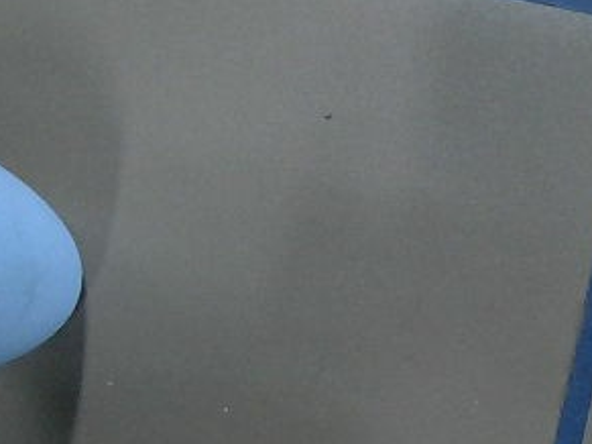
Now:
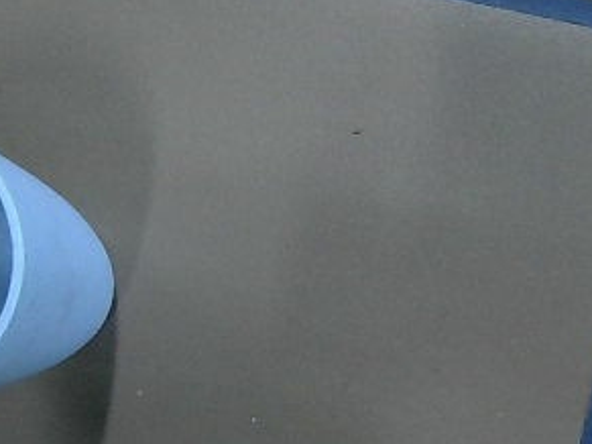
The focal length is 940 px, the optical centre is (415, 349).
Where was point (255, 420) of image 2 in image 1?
[227, 410]
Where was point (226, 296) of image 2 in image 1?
[197, 284]
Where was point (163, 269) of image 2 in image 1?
[132, 258]
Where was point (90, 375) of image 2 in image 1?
[59, 365]
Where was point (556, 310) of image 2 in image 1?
[531, 296]
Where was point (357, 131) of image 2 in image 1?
[328, 115]
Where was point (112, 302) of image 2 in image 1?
[81, 291]
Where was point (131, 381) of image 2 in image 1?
[100, 372]
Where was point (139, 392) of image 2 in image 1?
[109, 382]
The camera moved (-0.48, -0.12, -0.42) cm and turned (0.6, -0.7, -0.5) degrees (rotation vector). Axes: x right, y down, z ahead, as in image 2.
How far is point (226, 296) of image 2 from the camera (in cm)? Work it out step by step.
In image 1: (197, 284)
Lens distortion: small
With the camera's turn undone = (197, 284) rotated by (-0.6, 0.7, 0.5) degrees = (210, 292)
Disparity in x = 210 - 226 = -16 px
Pixels from centre = 210 - 415 = -205 px
Depth = (focal length × move right - pixels from centre × move ahead) / disparity = (940 × (-0.48) - (-205) × (-0.42)) / (-16) = (-451.2 - 86.1) / (-16) = -537.3 / (-16) = 33.6 cm
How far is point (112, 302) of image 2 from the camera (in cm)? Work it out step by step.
In image 1: (81, 291)
Lens distortion: small
With the camera's turn undone = (81, 291) rotated by (-0.6, 0.7, 0.5) degrees = (95, 298)
Disparity in x = 95 - 112 = -17 px
Pixels from centre = 95 - 415 = -320 px
Depth = (focal length × move right - pixels from centre × move ahead) / disparity = (940 × (-0.48) - (-320) × (-0.42)) / (-17) = (-451.2 - 134.4) / (-17) = -585.6 / (-17) = 34.4 cm
